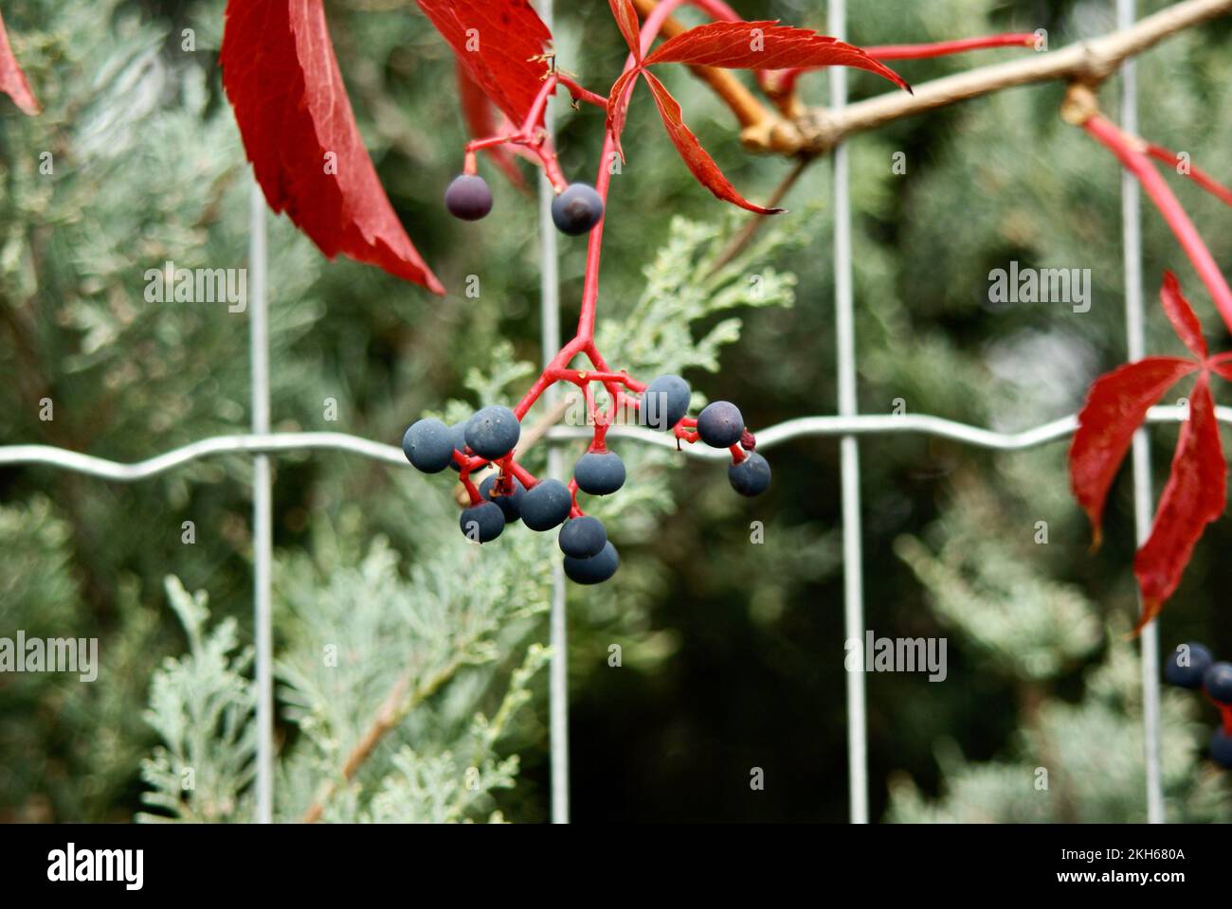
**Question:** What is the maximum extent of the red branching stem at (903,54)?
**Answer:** 1.9 inches

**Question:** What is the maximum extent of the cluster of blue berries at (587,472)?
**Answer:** 1.8 inches

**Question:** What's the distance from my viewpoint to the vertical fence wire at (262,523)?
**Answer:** 12.5 inches

